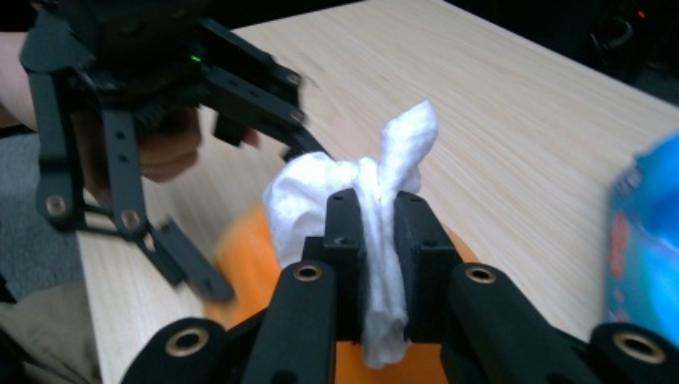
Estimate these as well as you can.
Question: How far does pixel column 662, row 111 lie from the point of view of this shot? [centimetres] Just the number.
Answer: 39.3

Question: Does the blue pack @ column 646, row 240 lie beyond 50 centimeters of the camera? Reply YES or NO.
Answer: NO

Question: Let me know how far beyond pixel column 479, row 103 pixel column 24, row 146 sits along the viewing direction. [centimetres] Just the number.
Answer: 92.1

Question: How far off is pixel column 215, row 148 from whoever took this picture? [centimetres] Just the number.
Answer: 33.4

